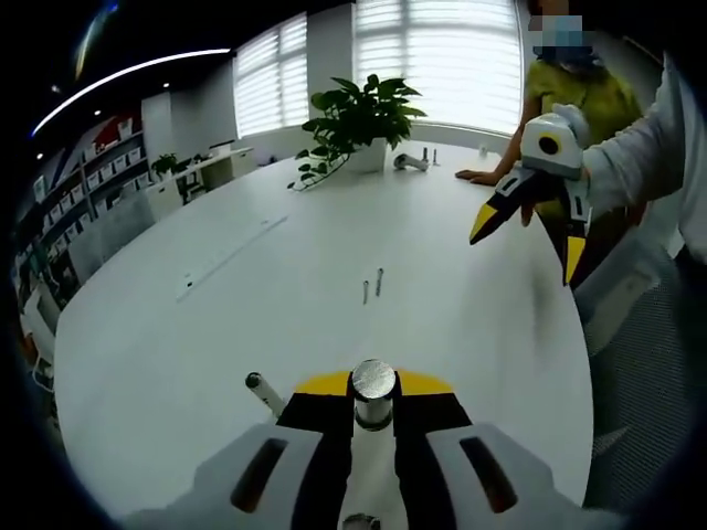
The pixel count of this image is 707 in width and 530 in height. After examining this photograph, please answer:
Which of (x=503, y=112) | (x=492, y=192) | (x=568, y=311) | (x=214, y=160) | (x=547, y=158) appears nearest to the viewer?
(x=547, y=158)

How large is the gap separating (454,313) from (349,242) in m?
0.211

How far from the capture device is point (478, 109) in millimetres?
1610

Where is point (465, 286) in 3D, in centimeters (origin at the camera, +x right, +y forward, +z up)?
(12.8, 29.5, -2.4)

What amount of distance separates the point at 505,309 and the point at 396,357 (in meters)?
0.153

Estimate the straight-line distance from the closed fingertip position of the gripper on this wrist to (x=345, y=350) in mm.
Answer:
114

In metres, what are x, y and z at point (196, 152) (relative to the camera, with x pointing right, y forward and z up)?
(-3.642, 3.429, 2.429)

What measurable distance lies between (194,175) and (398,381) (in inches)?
170.67

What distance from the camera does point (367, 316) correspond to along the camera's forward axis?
26.0cm

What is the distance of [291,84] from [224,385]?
3.354 m

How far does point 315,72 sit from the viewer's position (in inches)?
77.00

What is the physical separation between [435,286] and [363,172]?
1.962 feet

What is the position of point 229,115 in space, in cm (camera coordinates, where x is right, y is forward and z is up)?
(-240.6, 280.8, 262.4)

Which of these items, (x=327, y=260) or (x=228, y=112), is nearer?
(x=327, y=260)

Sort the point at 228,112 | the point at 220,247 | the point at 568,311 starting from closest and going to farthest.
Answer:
the point at 568,311 < the point at 220,247 < the point at 228,112

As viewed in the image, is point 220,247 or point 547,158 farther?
point 220,247

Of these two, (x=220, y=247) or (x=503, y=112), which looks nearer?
(x=220, y=247)

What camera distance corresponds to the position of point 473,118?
1.685 metres

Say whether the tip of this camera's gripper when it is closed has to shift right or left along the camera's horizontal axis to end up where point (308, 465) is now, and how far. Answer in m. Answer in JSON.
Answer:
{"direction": "left", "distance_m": 0.020}

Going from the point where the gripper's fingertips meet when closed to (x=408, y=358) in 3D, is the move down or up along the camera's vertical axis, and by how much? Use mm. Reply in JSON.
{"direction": "down", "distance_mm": 29}

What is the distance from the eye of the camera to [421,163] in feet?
2.582

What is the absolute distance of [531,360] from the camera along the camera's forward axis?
0.632 ft

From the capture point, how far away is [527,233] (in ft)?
1.358

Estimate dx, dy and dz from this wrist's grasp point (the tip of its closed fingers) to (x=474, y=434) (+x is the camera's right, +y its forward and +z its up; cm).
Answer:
(2.7, -6.4, 0.9)

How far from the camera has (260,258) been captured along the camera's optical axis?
1.183 feet

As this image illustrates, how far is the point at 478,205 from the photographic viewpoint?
528mm

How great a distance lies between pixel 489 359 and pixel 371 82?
32.39 inches
